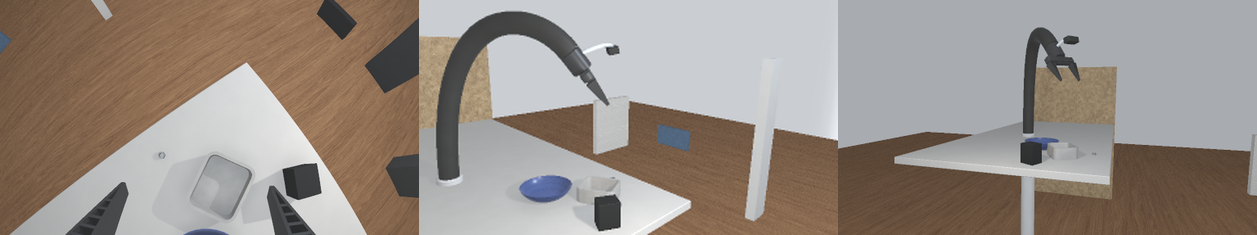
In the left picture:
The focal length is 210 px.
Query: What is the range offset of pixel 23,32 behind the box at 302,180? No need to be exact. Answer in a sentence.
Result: Pixel 23,32 sits 1.2 m further back.
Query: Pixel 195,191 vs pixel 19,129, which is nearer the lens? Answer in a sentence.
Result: Pretty sure it's pixel 195,191.
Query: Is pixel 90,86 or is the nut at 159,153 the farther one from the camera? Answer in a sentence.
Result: I'd go with pixel 90,86.
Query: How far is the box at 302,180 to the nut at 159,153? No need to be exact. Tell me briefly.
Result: About 0.3 m.
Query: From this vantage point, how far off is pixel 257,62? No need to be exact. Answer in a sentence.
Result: Pixel 257,62 sits about 1.3 m away.
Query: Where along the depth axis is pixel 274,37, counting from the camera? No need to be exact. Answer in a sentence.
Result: Pixel 274,37 sits about 1.4 m away.
